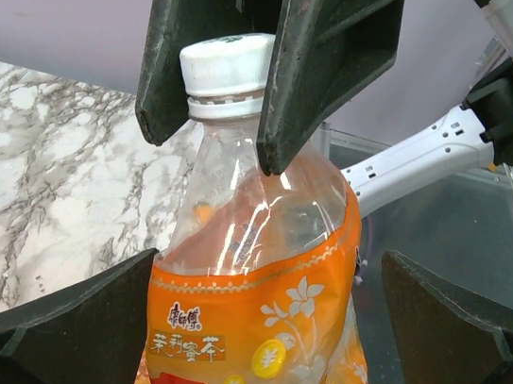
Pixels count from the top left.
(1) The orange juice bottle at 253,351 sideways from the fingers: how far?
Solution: left 2 mm
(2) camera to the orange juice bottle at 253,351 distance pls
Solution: about 96 mm
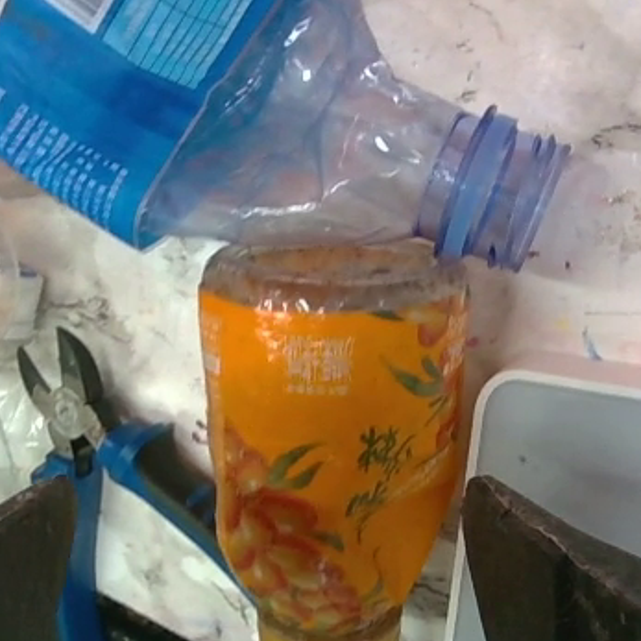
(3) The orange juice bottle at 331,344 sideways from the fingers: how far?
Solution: right 13 mm
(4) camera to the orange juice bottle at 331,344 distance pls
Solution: about 144 mm
